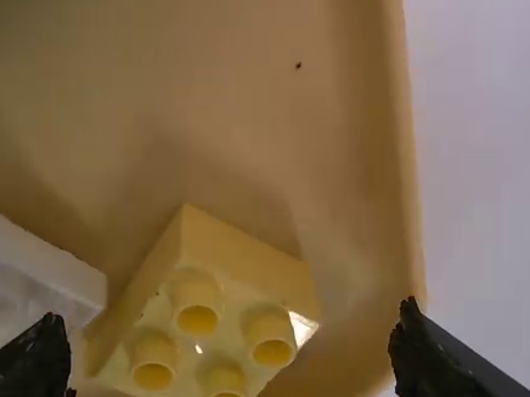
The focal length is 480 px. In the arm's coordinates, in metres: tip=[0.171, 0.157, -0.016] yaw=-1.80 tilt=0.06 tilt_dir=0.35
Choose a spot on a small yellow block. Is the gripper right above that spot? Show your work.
Small yellow block: pixel (231, 321)
Where the gripper would land: (224, 340)
Gap right in the image ≈ 0.002 m
Gap up in the image ≈ 0.005 m
Image right, in the arm's axes = (cos(yaw), sin(yaw)) = (cos(-1.80), sin(-1.80)) = (-0.227, -0.974)
Image up, in the arm's axes = (-sin(yaw), cos(yaw)) = (0.974, -0.227)
Move = gap right × image right + gap up × image up = 0.002 × (-0.227, -0.974) + 0.005 × (0.974, -0.227) = (0.004, -0.003) m
New position = tip + move = (0.171, 0.157) + (0.004, -0.003) = (0.175, 0.154) m
Distance to move = √(0.004² + (-0.003)²) = 0.005 m
Lined up (within 0.02 m)? 0.005 < 0.02, so yes
